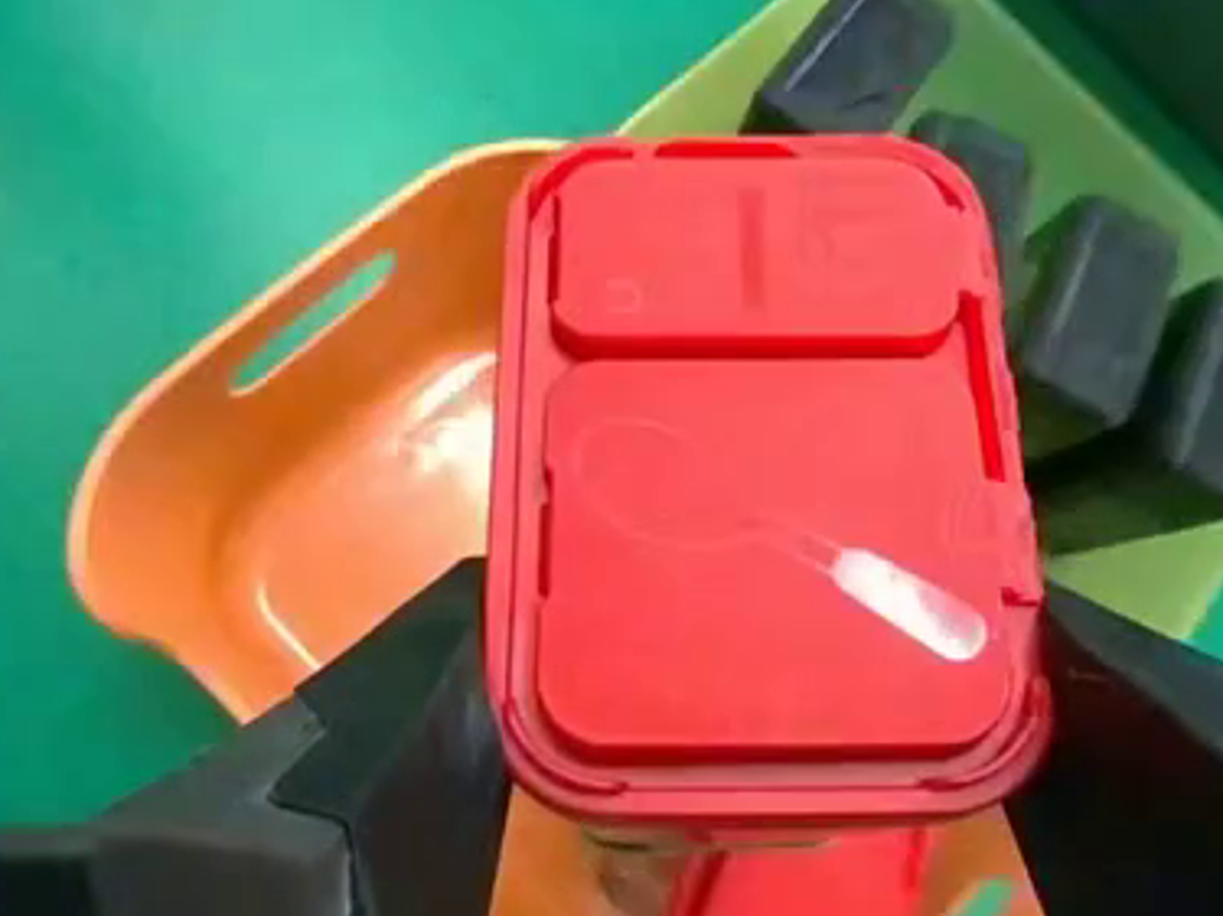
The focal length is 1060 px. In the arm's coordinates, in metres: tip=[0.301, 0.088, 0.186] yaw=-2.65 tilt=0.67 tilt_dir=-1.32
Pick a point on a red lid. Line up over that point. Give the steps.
Red lid: at (764, 467)
Going straight down, the gripper lands at: (749, 601)
Error right in the image ~ -0.005 m
Error up in the image ~ 0.008 m
Image right, in the arm's axes = (cos(yaw), sin(yaw)) = (cos(-2.65), sin(-2.65)) = (-0.882, -0.472)
Image up, in the arm's axes = (-sin(yaw), cos(yaw)) = (0.472, -0.882)
Move = error right * image right + error up * image up = -0.005 * (-0.882, -0.472) + 0.008 * (0.472, -0.882) = (0.008, -0.005) m
New position = tip + move = (0.301, 0.088) + (0.008, -0.005) = (0.309, 0.083) m
Length of the move = sqrt(0.008**2 + (-0.005)**2) = 0.009 m
Lined up already (within 0.02 m)? 0.009 < 0.02, so yes
